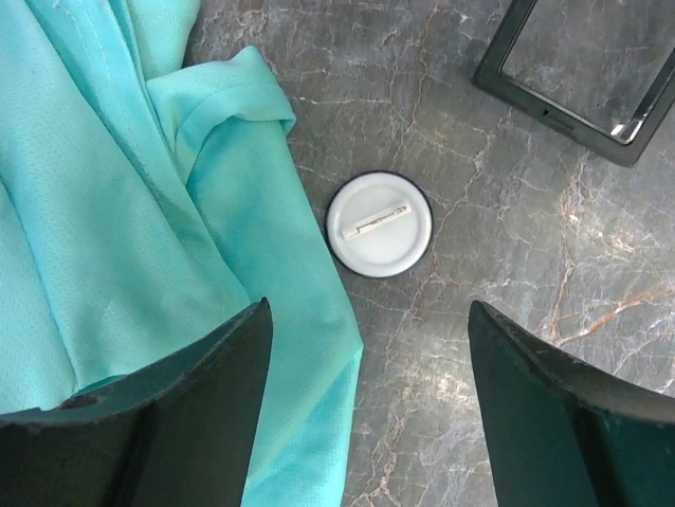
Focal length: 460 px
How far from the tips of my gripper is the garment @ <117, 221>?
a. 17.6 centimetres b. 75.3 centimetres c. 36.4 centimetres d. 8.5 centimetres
d
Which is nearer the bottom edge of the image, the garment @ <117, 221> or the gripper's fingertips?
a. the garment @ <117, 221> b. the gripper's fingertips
b
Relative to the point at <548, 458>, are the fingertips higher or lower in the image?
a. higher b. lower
a
